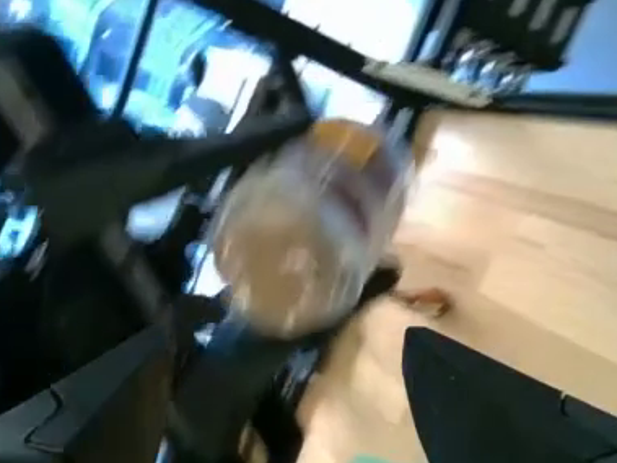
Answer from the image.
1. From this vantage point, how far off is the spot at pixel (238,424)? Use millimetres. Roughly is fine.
167 mm
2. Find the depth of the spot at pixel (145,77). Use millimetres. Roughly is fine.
3044 mm
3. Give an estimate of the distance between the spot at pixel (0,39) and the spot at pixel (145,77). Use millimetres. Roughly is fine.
3127 mm
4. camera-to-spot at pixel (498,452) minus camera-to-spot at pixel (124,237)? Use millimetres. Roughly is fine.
-95 mm
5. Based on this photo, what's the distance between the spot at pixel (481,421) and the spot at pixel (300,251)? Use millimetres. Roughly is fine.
58 mm
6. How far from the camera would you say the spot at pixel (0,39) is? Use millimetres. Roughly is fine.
159 mm
